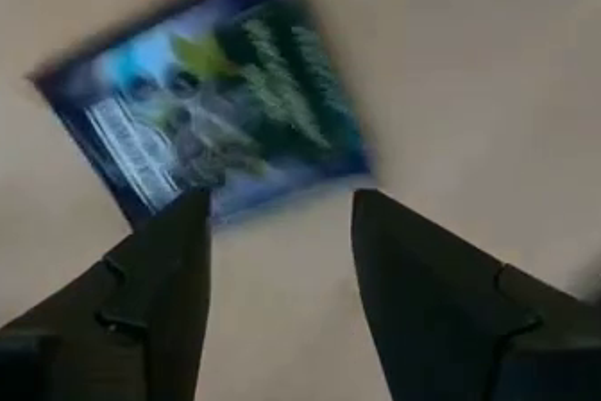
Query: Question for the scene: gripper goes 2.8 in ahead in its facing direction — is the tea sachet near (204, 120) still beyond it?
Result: No.
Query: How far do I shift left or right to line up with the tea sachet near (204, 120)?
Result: Left 0.8 in.
